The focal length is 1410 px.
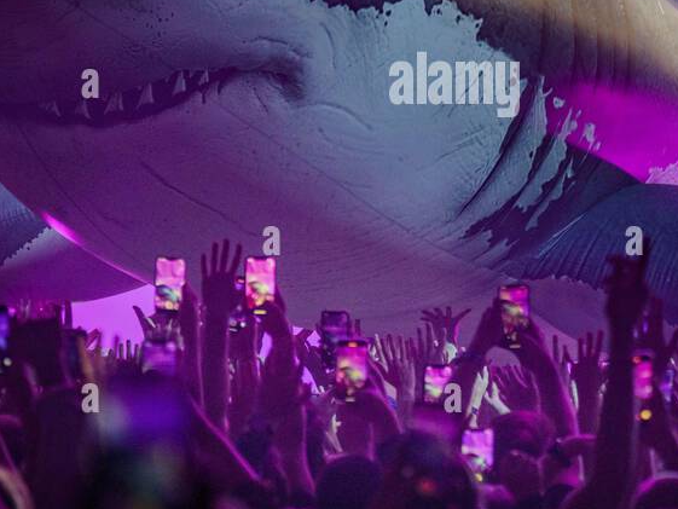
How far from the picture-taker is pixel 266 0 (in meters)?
4.52

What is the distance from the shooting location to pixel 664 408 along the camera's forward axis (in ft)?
10.9

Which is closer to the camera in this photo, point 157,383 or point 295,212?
point 157,383

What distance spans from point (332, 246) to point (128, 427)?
2405mm

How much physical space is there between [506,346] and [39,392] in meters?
1.46

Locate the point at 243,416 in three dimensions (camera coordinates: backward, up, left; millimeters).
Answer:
(-4113, -460, 270)

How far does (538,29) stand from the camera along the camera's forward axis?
508 centimetres

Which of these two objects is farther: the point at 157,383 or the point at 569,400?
the point at 569,400

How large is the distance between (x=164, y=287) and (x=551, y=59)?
5.37ft

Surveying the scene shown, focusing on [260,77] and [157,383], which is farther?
[260,77]

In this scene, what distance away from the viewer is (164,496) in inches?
101

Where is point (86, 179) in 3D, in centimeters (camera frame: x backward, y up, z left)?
(-495, 26, 87)

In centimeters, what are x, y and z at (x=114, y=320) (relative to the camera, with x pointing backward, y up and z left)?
(-1091, -49, 169)

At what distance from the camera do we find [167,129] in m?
4.71

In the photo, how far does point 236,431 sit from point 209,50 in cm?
127

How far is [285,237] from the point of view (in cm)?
509

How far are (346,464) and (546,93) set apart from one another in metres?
2.35

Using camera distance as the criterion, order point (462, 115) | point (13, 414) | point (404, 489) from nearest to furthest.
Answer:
point (404, 489) → point (13, 414) → point (462, 115)

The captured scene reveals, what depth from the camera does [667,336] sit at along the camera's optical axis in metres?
5.90

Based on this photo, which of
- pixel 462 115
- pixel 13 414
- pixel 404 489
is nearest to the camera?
pixel 404 489

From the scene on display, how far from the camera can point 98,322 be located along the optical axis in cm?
1103

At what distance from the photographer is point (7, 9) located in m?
4.48

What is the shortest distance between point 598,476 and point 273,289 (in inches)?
67.8
